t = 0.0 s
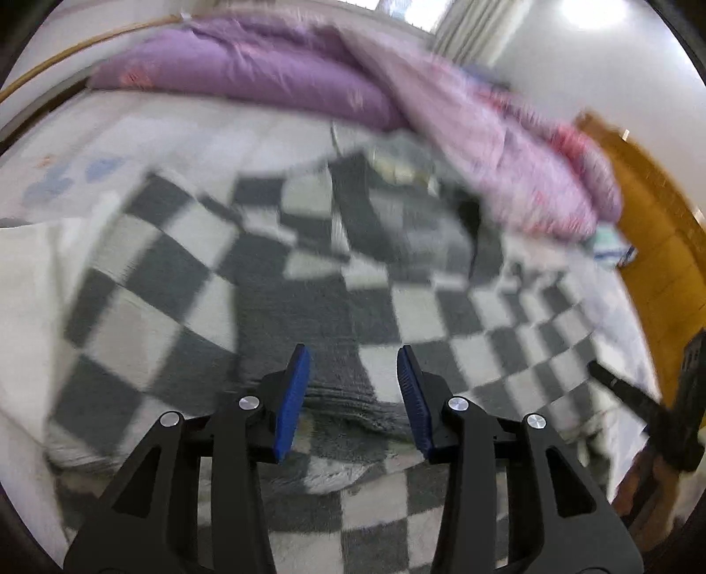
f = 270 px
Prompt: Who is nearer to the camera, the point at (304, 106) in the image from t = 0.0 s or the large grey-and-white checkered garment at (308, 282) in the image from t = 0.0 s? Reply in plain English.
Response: the large grey-and-white checkered garment at (308, 282) in the image from t = 0.0 s

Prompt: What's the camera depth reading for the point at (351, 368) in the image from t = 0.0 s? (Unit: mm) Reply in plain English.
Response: It's about 183 millimeters away.

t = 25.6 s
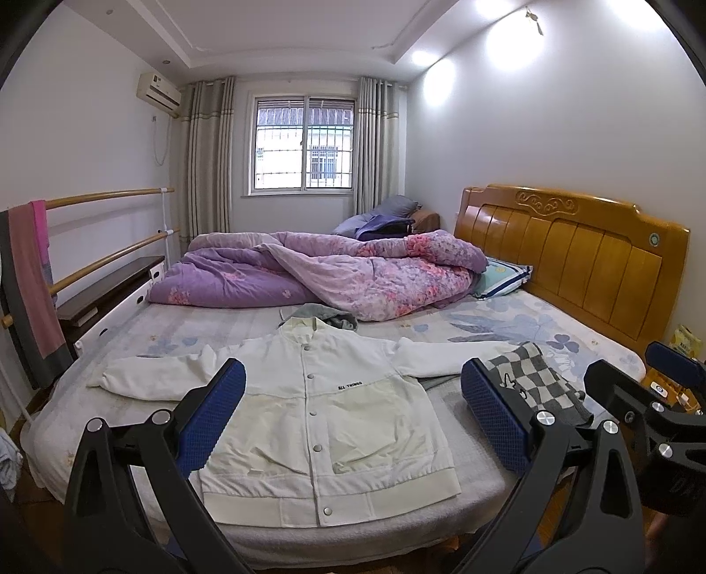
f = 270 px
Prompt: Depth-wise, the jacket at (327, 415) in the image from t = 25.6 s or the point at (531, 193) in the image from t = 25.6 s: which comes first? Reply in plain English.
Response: The jacket at (327, 415) in the image from t = 25.6 s is the nearer one.

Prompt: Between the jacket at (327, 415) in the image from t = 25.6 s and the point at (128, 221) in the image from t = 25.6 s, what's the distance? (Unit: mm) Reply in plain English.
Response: Best guess: 2513 millimeters.

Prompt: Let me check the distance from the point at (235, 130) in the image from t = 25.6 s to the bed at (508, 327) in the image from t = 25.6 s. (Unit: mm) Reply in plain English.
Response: Estimated: 3356 millimeters.

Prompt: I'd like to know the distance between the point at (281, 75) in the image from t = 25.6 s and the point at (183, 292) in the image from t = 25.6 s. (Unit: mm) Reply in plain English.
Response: About 3028 millimeters, straight-line.

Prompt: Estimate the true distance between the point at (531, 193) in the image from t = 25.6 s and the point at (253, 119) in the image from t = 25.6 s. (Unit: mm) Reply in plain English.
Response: Approximately 3081 millimeters.

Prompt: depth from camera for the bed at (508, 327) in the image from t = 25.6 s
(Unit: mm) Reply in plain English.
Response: Maybe 942 millimeters.

